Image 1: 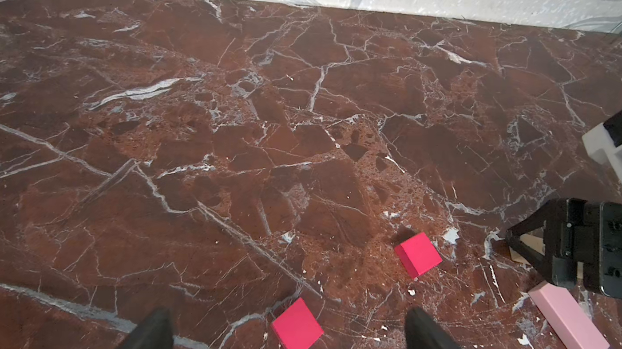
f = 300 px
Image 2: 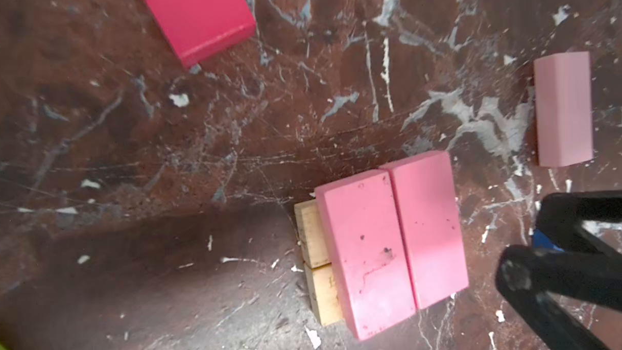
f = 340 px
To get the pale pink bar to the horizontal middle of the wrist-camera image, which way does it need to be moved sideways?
Left.
